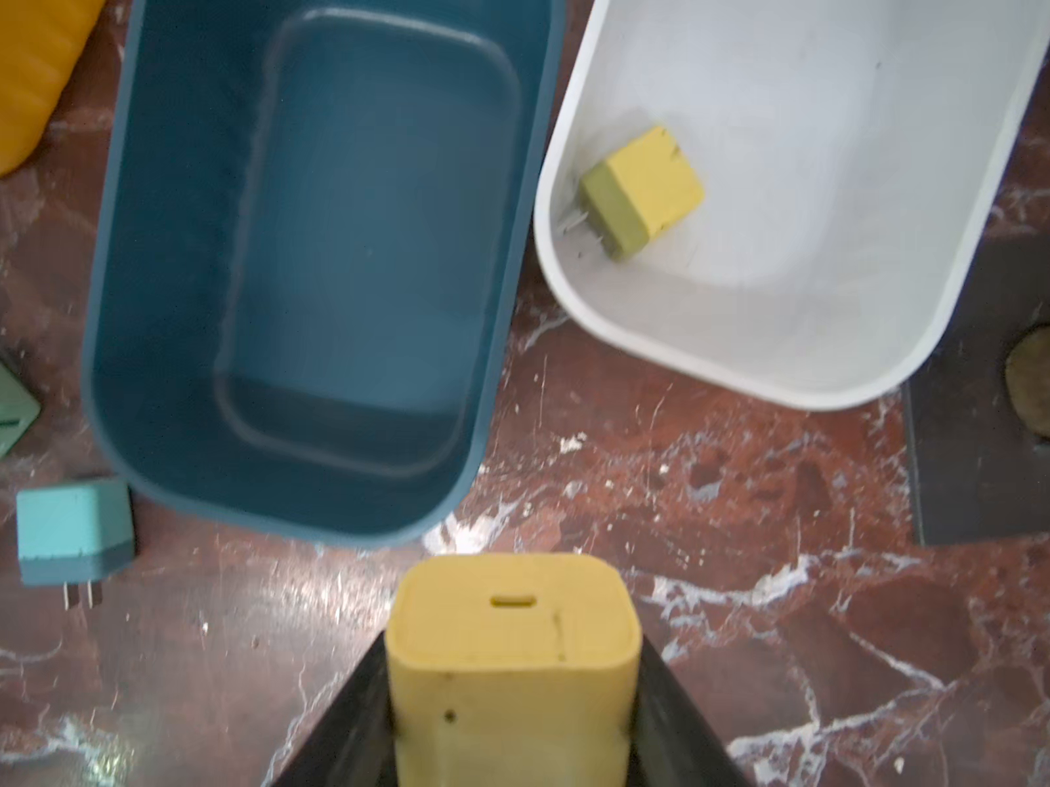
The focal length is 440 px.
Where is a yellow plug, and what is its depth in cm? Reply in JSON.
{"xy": [508, 612], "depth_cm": 7.8}
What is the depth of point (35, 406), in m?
0.241
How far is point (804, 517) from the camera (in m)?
0.238
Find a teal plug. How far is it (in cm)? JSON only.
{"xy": [73, 532], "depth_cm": 22.0}
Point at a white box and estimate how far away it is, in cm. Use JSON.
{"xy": [914, 271], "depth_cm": 18.2}
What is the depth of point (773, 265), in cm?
23.0
